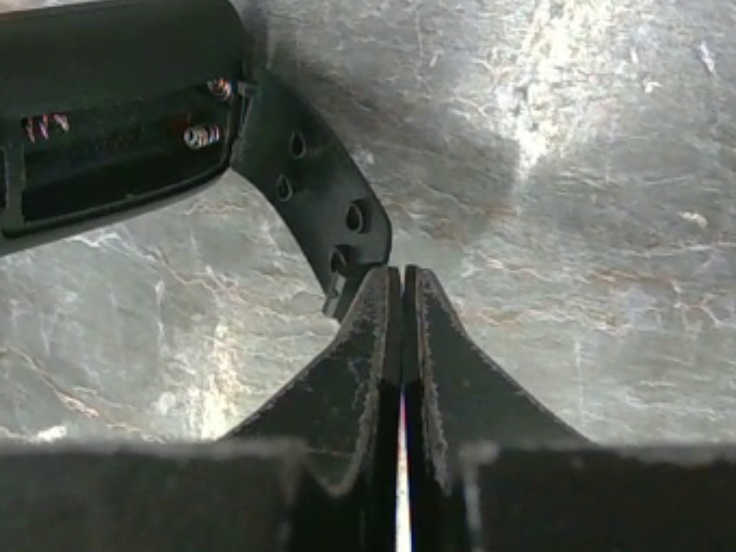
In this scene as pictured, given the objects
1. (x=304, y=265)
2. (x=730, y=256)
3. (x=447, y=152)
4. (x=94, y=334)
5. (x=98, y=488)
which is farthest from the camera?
(x=94, y=334)

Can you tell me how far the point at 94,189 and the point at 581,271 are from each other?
98mm

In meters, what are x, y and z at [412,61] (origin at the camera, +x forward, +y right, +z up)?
(0.173, 0.009, 0.045)

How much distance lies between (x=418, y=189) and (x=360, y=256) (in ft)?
0.09

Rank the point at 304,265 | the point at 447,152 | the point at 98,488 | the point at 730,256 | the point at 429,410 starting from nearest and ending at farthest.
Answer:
the point at 98,488
the point at 429,410
the point at 730,256
the point at 447,152
the point at 304,265

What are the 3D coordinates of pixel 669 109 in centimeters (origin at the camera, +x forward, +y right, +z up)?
(15.0, 5.5, 3.0)

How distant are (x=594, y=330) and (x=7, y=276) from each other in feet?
0.61

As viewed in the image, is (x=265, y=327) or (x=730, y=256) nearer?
(x=730, y=256)

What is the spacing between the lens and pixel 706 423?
16.8 centimetres

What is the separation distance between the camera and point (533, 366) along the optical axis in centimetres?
18.4

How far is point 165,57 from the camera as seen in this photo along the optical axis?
6.54 inches

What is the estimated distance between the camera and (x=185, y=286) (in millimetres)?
231

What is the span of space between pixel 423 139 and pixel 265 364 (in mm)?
80

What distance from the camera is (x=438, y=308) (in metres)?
0.12

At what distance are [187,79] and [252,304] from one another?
68 millimetres

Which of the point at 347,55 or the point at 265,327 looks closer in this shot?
the point at 347,55

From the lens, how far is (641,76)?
5.92 inches

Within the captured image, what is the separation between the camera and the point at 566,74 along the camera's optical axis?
0.16 m

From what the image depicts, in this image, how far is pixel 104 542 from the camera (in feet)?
0.11

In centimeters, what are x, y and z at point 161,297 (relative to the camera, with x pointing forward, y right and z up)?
(23.7, -5.6, -0.5)

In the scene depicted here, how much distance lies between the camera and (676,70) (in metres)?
0.15

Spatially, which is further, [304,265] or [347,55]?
[304,265]

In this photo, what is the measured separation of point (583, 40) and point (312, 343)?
0.10 m
